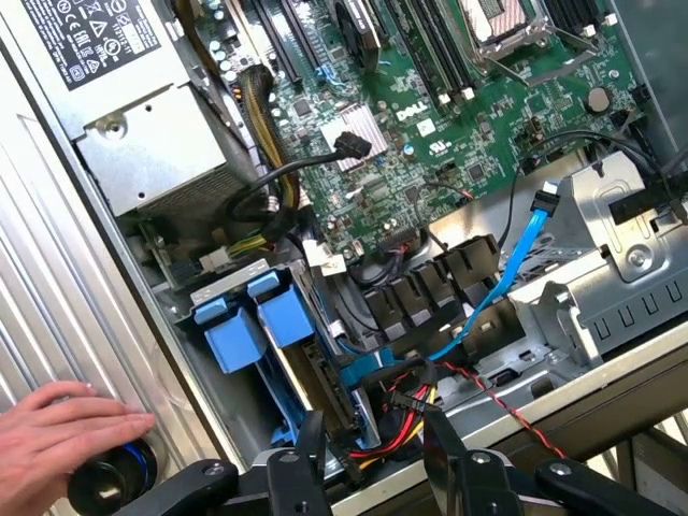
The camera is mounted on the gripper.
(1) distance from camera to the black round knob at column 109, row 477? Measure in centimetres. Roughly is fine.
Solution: about 34 cm
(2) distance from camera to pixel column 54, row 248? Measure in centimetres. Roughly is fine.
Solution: about 38 cm
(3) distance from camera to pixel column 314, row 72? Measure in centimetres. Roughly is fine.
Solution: about 36 cm
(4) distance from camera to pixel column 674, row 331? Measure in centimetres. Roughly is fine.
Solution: about 23 cm
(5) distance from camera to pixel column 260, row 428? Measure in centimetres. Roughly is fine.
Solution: about 27 cm
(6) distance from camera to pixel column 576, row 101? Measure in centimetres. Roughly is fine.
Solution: about 37 cm
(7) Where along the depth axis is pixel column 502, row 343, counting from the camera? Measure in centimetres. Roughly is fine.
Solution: about 29 cm
